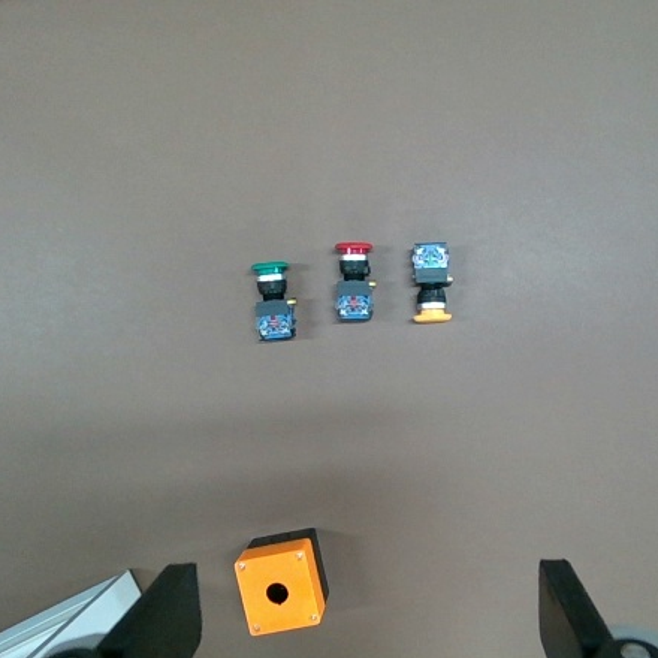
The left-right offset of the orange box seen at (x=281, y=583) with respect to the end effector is 11cm left.
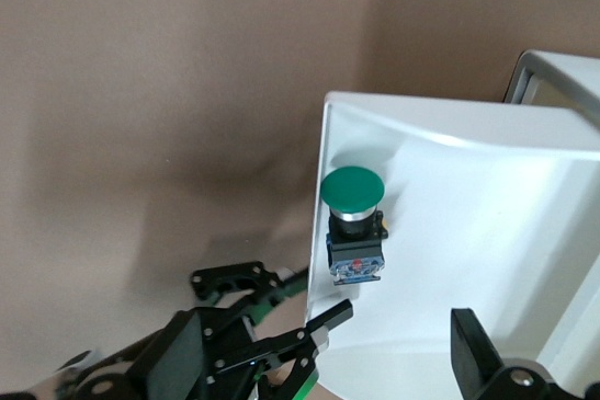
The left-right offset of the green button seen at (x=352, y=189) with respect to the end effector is 1cm right.
